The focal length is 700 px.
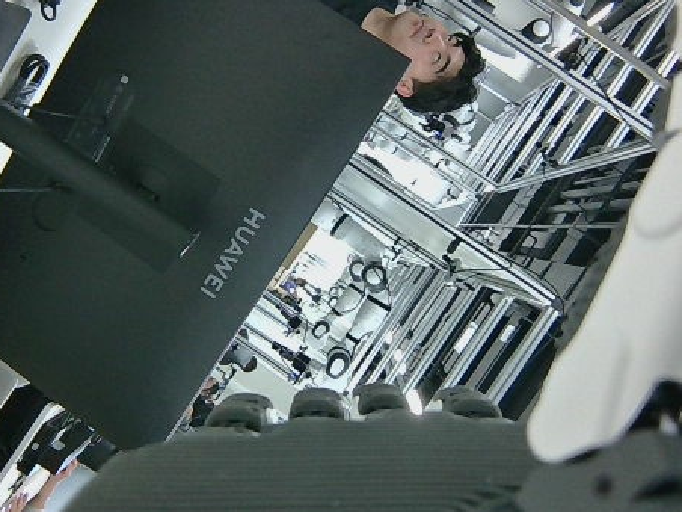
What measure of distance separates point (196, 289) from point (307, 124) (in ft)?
0.687

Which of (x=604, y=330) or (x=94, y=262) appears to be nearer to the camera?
(x=604, y=330)

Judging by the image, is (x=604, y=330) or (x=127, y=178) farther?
(x=127, y=178)

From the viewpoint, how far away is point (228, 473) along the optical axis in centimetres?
9.3

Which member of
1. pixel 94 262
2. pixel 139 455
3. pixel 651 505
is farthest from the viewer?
pixel 94 262

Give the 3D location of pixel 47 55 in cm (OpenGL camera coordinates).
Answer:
(-37.8, 25.9, -88.1)

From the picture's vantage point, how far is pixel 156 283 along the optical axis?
747 millimetres

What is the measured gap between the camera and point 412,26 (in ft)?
5.000

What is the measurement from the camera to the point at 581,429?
81 millimetres

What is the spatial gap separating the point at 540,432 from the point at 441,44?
155.2 centimetres

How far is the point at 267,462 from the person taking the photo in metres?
0.094

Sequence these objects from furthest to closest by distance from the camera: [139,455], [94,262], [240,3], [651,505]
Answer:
1. [94,262]
2. [240,3]
3. [139,455]
4. [651,505]

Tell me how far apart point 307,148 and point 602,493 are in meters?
0.652

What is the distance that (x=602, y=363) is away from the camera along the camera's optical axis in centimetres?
8.2

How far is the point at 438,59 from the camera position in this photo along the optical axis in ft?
5.111

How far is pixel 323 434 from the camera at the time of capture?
99 mm

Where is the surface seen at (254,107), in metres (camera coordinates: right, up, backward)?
(-0.089, 0.152, -0.711)

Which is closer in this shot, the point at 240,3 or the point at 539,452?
the point at 539,452

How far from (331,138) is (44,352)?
405mm

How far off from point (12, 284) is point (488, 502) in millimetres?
794

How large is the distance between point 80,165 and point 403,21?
104.7cm

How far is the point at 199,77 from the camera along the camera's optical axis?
0.715m

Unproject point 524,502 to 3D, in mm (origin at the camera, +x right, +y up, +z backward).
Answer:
(21, -28, -81)
